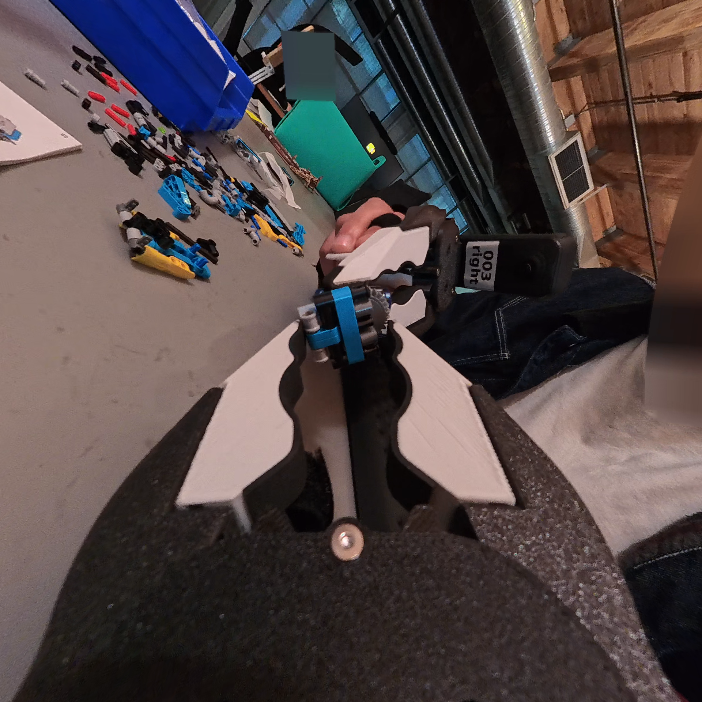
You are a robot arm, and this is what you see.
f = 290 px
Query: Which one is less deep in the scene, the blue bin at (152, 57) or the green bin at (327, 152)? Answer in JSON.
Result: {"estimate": "blue bin"}
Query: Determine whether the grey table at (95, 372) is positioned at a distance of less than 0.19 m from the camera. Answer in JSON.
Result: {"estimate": true}
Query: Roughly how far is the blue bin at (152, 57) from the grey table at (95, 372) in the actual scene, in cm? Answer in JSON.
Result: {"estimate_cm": 42.3}
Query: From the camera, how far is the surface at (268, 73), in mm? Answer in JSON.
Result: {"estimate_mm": 1300}
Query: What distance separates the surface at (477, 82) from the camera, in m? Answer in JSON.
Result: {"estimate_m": 3.830}
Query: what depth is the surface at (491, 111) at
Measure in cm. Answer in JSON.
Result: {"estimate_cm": 395.0}
